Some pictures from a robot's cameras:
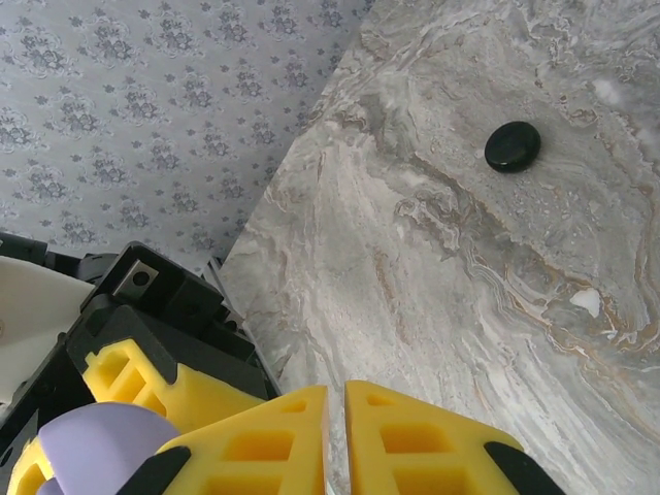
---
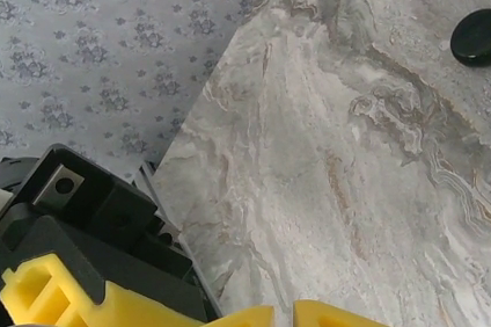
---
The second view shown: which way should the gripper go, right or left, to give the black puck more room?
left

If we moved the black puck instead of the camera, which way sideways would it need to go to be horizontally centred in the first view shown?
left

